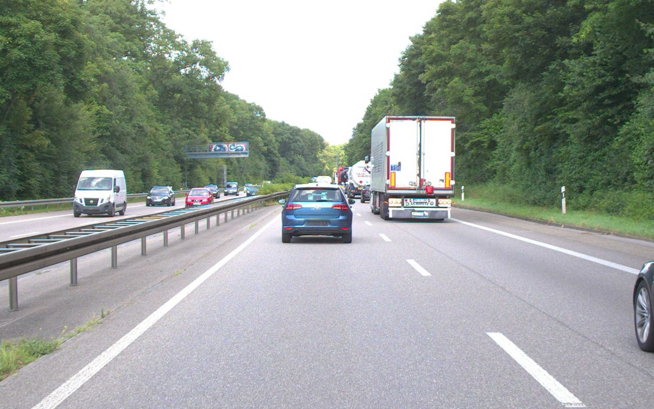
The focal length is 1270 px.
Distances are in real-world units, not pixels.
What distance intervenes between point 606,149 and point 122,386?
46.1 meters

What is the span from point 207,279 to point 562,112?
40.8 metres

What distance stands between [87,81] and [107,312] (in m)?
61.2

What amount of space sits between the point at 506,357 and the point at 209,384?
278 centimetres

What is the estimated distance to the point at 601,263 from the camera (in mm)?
23273

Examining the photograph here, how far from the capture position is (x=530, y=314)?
14332mm

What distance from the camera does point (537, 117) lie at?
60.0 meters

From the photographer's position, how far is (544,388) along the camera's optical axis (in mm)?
9286

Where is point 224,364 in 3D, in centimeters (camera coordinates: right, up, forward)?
(-84, -131, 1044)

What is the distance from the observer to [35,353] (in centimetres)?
1086

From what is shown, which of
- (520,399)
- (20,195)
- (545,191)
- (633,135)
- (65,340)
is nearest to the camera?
(520,399)

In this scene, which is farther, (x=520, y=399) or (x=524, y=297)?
(x=524, y=297)

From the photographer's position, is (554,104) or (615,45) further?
(554,104)

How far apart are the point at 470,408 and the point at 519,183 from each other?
224 ft

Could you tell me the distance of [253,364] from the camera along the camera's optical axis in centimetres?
1046

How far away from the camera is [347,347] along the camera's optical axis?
11490 millimetres

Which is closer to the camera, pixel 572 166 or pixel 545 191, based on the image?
pixel 572 166

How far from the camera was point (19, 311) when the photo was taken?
1626 centimetres

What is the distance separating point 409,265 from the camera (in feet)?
74.2

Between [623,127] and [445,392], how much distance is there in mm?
43294

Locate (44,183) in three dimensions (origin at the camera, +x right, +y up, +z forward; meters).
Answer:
(-17.71, 1.32, 79.76)

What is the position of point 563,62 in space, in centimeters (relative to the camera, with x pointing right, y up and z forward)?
(1046, 622, 5607)

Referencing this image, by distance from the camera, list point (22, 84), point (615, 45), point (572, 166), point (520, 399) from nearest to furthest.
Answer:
point (520, 399)
point (615, 45)
point (572, 166)
point (22, 84)
